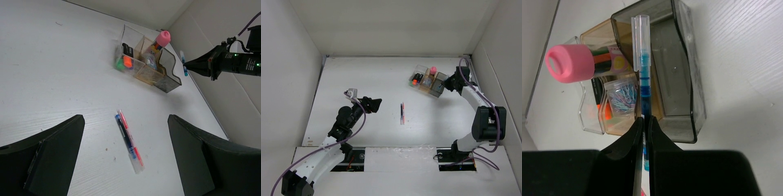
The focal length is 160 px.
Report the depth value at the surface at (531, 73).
53.3 cm
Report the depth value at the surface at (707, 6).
19.0 cm
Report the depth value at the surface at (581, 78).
18.0 cm
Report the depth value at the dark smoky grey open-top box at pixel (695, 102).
18.1 cm
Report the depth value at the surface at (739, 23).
17.6 cm
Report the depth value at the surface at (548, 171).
3.1 cm
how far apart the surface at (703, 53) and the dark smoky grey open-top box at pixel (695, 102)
7.0 cm
